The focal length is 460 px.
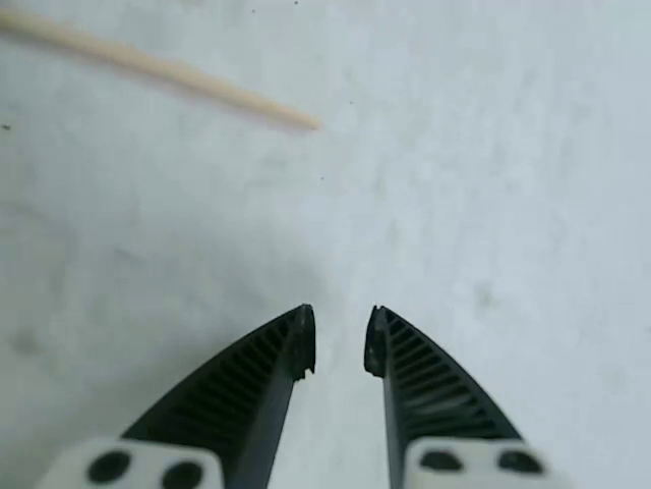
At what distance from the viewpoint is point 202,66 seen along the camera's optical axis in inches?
6.16

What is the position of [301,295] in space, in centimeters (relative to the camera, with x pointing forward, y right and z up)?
(16.5, -1.3, -1.8)

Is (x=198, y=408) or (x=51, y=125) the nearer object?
(x=198, y=408)

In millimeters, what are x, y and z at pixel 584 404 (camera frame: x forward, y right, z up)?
(214, 115, -74)

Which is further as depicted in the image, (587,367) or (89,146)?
(587,367)

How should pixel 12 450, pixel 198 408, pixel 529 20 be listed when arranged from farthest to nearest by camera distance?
pixel 529 20, pixel 12 450, pixel 198 408

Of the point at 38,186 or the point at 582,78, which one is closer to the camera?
the point at 38,186

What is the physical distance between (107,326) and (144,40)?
0.09 metres

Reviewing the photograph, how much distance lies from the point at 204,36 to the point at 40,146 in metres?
0.06

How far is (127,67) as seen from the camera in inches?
5.90

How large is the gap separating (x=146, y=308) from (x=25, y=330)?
0.03 m

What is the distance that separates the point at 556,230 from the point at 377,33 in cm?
11.7

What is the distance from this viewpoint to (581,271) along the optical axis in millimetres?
214

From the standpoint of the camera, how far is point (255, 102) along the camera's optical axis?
0.16 metres

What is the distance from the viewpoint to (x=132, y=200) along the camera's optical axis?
0.15m

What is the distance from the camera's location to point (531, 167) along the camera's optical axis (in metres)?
0.21

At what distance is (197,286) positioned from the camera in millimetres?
153

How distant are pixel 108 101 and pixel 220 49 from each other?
0.04 meters

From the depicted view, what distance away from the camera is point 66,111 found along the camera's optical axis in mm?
144

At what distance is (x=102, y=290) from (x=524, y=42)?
0.20 m

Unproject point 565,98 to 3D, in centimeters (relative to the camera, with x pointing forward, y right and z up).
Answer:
(21.2, 10.5, 6.7)

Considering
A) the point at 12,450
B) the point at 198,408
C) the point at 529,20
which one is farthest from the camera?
the point at 529,20

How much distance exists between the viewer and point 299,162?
165 mm
